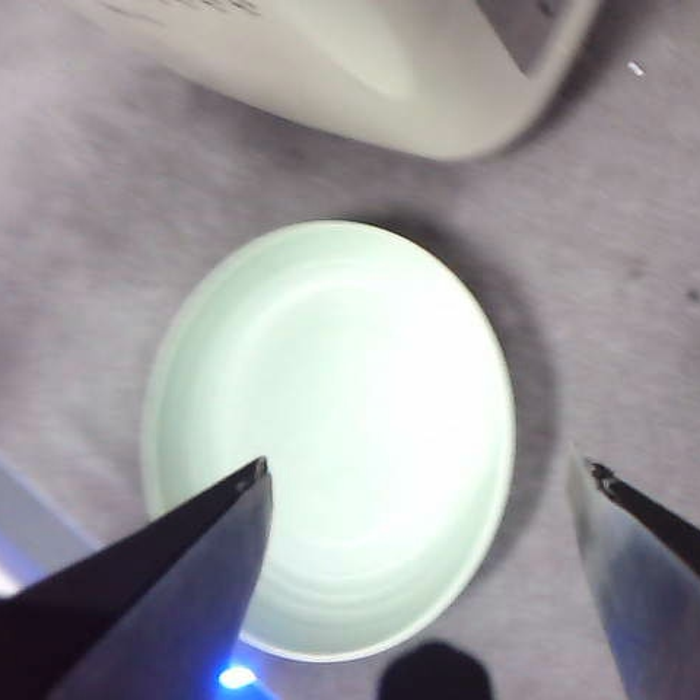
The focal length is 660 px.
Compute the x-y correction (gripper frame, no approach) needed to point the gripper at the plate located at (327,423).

left: 4.7 centimeters, down: 7.8 centimeters

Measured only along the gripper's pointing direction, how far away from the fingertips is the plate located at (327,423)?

17.0 centimeters

